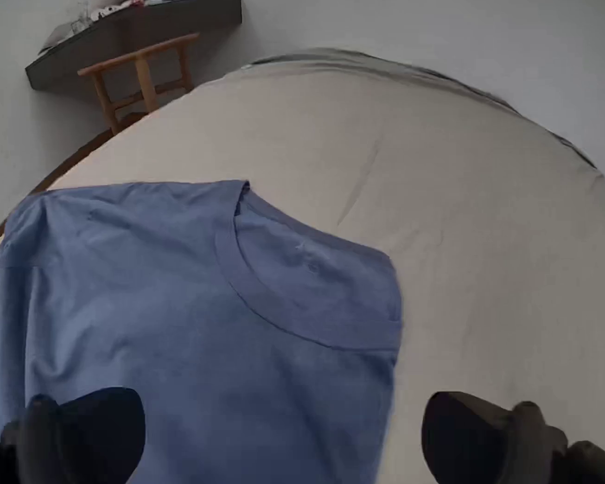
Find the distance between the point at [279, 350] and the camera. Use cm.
Depth: 14.9 cm.
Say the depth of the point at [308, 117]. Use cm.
The camera is 36.9 cm from the point at [308, 117].
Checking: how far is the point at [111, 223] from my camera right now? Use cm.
Approximately 21.5 cm.
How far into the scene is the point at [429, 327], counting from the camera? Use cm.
I'd say 16.3 cm.
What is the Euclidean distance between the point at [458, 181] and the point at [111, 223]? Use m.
Approximately 0.391 m.
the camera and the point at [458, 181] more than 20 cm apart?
yes
